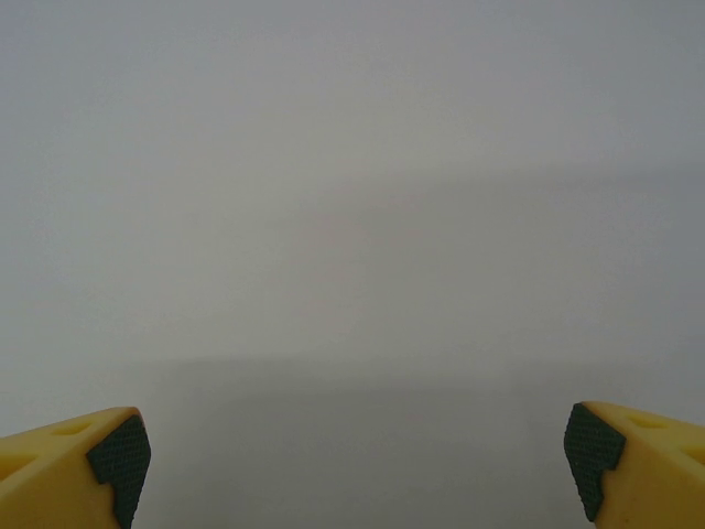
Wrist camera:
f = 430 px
line length the surface at (x=529, y=190) to the surface at (x=167, y=174) (millimetres) ... 146
distance camera to the surface at (x=314, y=280) (millimetres) ... 145
depth reading for the surface at (x=234, y=256) (millimetres) ... 153
Euclidean distance the surface at (x=234, y=256) to the surface at (x=288, y=297) (millimetres) ... 27
camera proximity the surface at (x=671, y=301) vs the surface at (x=529, y=190) ... surface at (x=671, y=301)
estimated depth of the surface at (x=167, y=174) (millimetres) ... 180
depth of the surface at (x=288, y=297) (millimetres) ... 142
the surface at (x=664, y=27) z distance from camera (millimetres) ... 219
